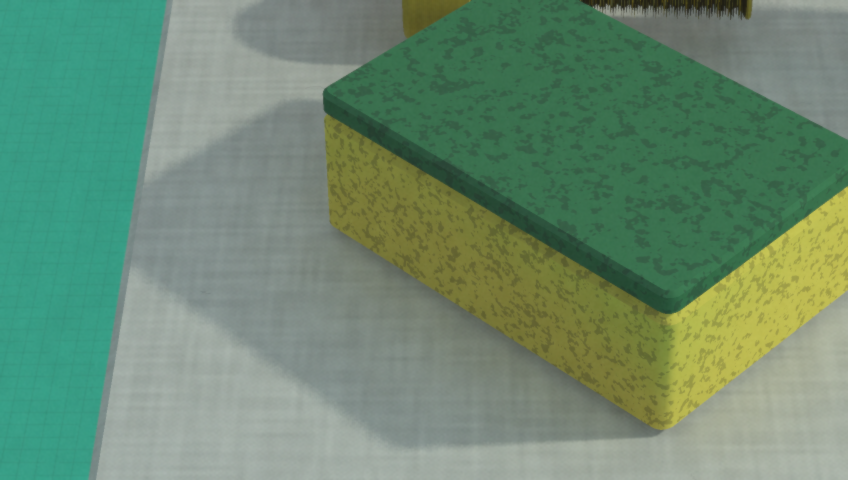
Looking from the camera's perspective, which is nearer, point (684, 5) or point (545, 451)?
point (545, 451)

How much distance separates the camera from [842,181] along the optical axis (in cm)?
50.3

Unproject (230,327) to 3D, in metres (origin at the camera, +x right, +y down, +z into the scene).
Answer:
(-0.041, 0.019, 0.526)

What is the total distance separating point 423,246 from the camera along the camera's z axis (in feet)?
1.725

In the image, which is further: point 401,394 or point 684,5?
point 684,5

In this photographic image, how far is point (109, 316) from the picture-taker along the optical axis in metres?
1.780

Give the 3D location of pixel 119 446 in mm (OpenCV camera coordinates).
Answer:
(-61, 41, 499)

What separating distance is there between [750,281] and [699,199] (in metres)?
0.019

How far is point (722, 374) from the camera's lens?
50.3 centimetres

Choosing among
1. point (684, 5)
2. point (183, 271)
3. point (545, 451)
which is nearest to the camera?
point (545, 451)

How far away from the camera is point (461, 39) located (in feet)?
1.771

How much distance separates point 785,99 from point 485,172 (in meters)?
0.110

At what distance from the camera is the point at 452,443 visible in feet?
1.633

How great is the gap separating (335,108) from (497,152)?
39 mm

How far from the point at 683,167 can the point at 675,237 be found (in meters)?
0.022

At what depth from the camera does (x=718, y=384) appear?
50.4 centimetres

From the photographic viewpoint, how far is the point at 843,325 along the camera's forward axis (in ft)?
1.716

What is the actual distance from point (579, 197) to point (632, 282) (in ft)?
0.086

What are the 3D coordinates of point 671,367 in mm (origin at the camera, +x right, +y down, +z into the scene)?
(49, 25, 486)

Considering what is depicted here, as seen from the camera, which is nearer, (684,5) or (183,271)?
(183,271)

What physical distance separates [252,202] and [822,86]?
13.9 cm

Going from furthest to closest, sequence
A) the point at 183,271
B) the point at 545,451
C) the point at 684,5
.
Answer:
the point at 684,5 > the point at 183,271 > the point at 545,451

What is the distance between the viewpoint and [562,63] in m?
0.532
